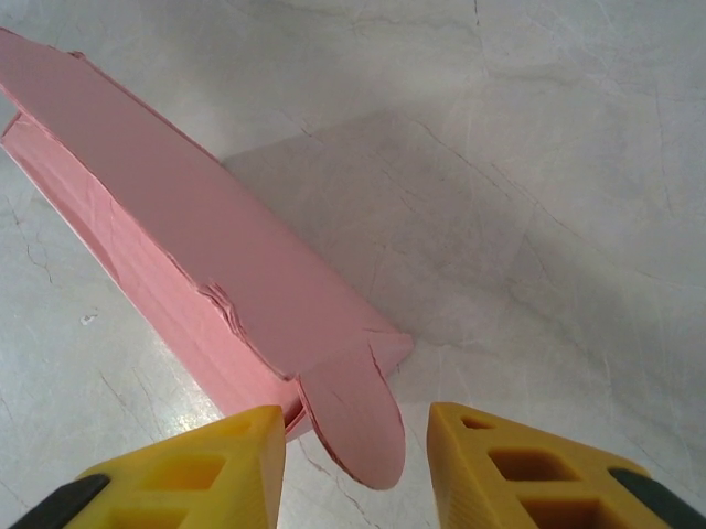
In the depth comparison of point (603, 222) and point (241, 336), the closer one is point (241, 336).
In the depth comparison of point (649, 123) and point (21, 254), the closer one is point (649, 123).
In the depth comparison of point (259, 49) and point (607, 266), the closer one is point (607, 266).
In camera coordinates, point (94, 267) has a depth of 26 cm.
